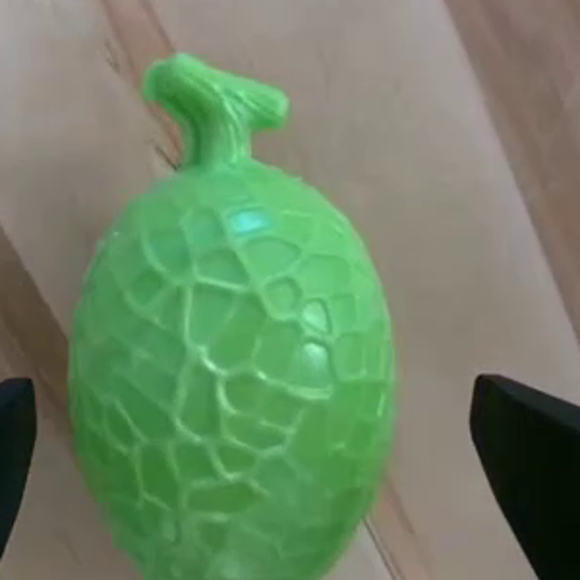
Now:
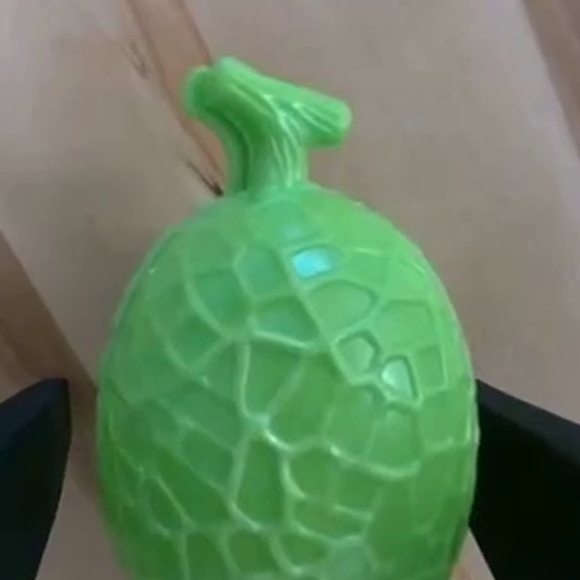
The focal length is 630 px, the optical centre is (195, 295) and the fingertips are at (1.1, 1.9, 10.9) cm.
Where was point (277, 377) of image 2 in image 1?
[214, 313]
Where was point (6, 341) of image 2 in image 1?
out of view
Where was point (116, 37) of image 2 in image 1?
[92, 36]
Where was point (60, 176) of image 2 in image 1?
[44, 159]
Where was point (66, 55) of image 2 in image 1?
[48, 51]
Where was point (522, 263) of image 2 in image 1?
[454, 237]
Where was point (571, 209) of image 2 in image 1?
[495, 191]
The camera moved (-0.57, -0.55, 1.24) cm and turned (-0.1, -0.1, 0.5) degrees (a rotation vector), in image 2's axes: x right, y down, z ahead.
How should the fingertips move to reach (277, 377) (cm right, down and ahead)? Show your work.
Same point in image 1: (214, 313)
Lens distortion: small
Without the rotation = (214, 313) rotated by (0.1, 0.1, -0.5) degrees = (215, 312)
Parallax in y = 312 - 377 = -65 px
Pixels from centre = 312 - 295 = 17 px
Depth = (focal length * move down - pixels from centre * move ahead) / parallax = (630 * (-0.55) - 17 * 1.24) / (-65) = (-346.5 - 21.08) / (-65) = -367.58 / (-65) = 5.7 cm
Right of the camera = (x - centre x) * depth / focal length = (277 - 195) * 5.7 / 630 = 0.7 cm
Down from the camera = (y - centre y) * depth / focal length = (377 - 295) * 5.7 / 630 = 0.7 cm
From the fingertips = (right, down, depth) - fingertips = (0.7, 0.7, 5.7) - (1.1, 1.9, 10.9) = (-0.4, -1.2, -5.2) cm
Is that point where the fingertips would close? no
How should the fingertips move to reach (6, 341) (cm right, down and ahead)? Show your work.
Same point in image 1: out of view, so can't triangulate
Depth by eye ≈ 10.8 cm
Right of the camera = (x - centre x) * depth / focal length = (6 - 195) * 10.8 / 630 = -3.2 cm
Down from the camera = (y - centre y) * depth / focal length = (341 - 295) * 10.8 / 630 = 0.8 cm
From the fingertips = (right, down, depth) - fingertips = (-3.2, 0.8, 10.8) - (1.1, 1.9, 10.9) = (-4.3, -1.1, -0.1) cm
Is that point where the fingertips would close? maybe
